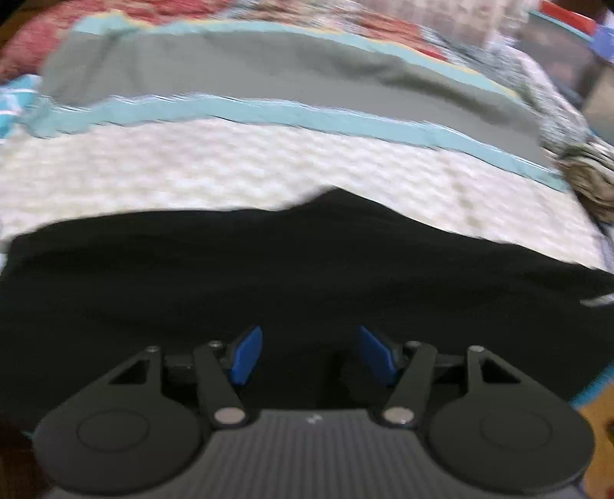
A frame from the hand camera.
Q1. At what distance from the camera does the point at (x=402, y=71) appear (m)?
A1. 0.484

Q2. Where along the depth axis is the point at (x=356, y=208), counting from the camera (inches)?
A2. 11.3

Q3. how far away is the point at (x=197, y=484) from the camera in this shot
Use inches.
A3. 1.5

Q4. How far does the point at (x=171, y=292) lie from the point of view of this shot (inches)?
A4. 7.9

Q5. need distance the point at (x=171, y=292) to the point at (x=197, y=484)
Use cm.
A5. 18.5

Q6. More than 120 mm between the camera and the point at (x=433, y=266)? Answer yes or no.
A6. yes

